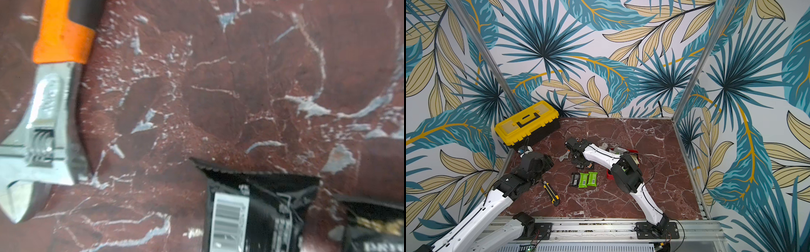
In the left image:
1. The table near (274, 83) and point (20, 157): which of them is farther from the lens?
point (20, 157)
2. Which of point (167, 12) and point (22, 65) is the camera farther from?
point (22, 65)
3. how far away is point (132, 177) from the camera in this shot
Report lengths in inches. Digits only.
5.3
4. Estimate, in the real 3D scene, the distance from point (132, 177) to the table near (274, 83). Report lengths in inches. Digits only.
3.3
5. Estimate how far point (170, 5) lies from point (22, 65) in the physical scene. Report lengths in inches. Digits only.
3.6
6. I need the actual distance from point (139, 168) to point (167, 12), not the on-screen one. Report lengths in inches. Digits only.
2.8
